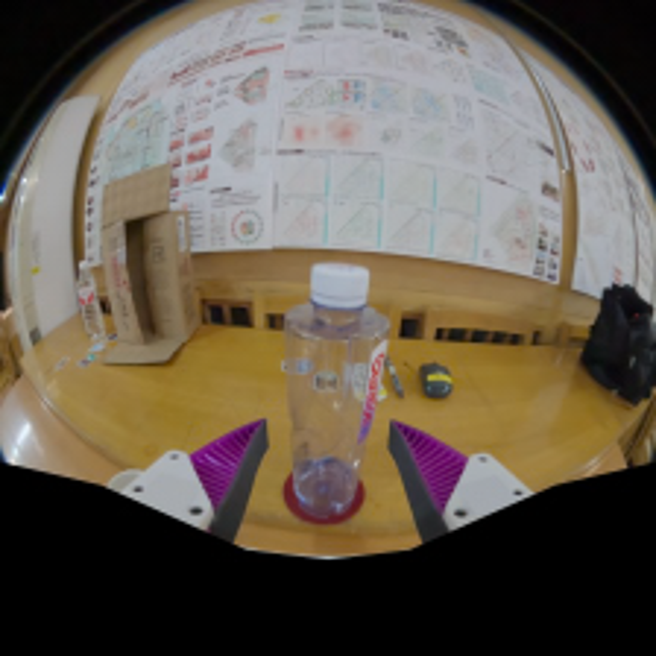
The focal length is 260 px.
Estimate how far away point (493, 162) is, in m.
0.434
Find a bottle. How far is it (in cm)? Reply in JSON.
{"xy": [335, 344], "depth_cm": 13.0}
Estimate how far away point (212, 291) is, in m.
0.659
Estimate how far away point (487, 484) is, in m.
0.070
